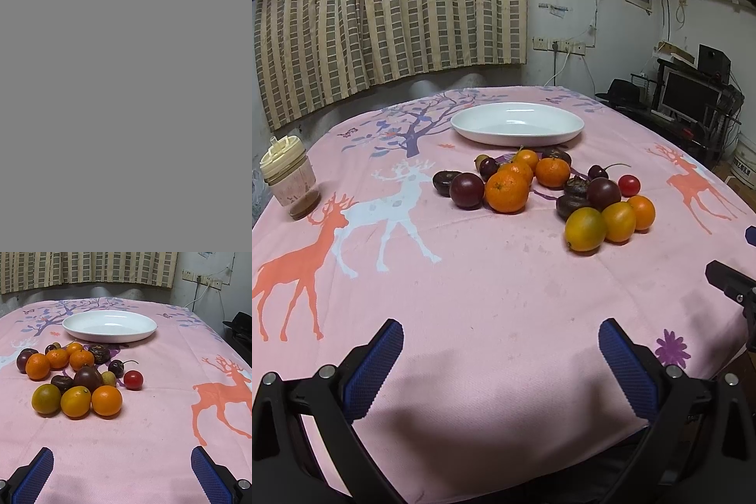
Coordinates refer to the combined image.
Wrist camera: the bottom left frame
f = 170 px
Of the two, the red cherry tomato @ [133, 379] and the empty white plate @ [109, 326], the one nearest the camera is the red cherry tomato.
In reality, the red cherry tomato @ [133, 379] is 3 centimeters wide.
A string stretched from the empty white plate @ [109, 326] to the red cherry tomato @ [133, 379] would measure 31 centimeters.
